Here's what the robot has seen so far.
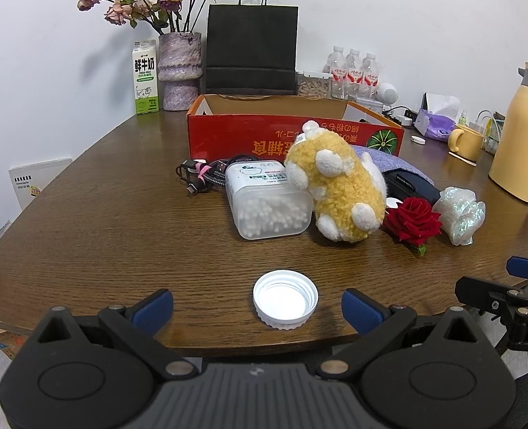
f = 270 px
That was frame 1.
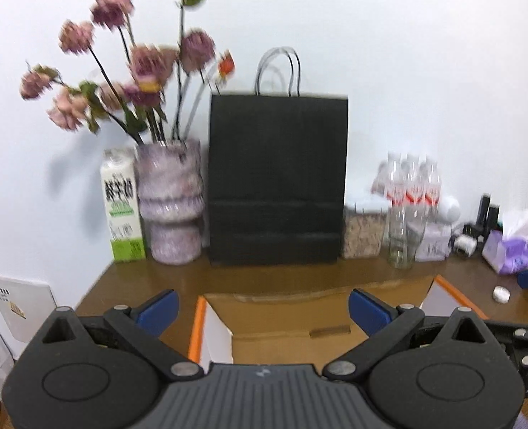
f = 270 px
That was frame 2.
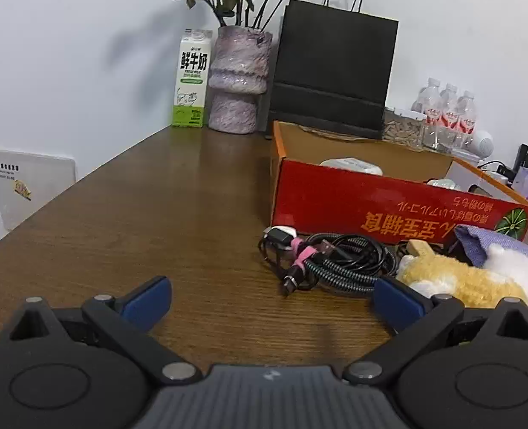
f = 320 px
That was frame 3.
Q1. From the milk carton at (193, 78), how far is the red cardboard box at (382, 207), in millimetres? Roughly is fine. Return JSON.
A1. {"result_mm": 552}

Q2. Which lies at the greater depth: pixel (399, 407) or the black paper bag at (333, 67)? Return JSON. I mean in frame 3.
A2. {"result": "black paper bag at (333, 67)"}

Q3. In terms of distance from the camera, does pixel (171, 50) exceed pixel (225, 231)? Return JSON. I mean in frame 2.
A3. {"result": false}

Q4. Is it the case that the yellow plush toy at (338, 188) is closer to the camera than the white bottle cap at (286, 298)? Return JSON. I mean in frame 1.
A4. {"result": false}

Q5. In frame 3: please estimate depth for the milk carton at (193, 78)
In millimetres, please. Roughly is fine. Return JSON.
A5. {"result_mm": 660}

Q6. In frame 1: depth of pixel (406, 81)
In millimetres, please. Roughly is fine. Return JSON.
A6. {"result_mm": 805}

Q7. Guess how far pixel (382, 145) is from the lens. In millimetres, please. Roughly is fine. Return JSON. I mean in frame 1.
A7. {"result_mm": 376}

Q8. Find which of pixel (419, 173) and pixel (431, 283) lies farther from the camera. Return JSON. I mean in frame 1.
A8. {"result": "pixel (419, 173)"}

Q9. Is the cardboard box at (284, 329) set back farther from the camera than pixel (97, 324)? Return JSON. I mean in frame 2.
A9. {"result": true}

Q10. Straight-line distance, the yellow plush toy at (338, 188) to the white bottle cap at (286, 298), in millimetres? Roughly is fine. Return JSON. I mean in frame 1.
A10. {"result_mm": 93}

